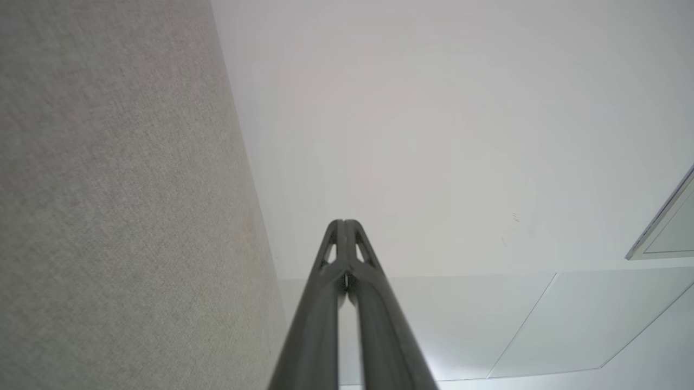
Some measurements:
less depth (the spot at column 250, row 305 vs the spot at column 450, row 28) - The spot at column 250, row 305.
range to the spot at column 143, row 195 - 7.1 inches.
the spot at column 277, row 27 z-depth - 17.6 inches.
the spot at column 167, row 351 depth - 7.7 inches.
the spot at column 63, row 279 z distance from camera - 5.0 inches.
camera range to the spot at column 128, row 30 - 6.8 inches.
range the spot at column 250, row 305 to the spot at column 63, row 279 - 9.6 inches.
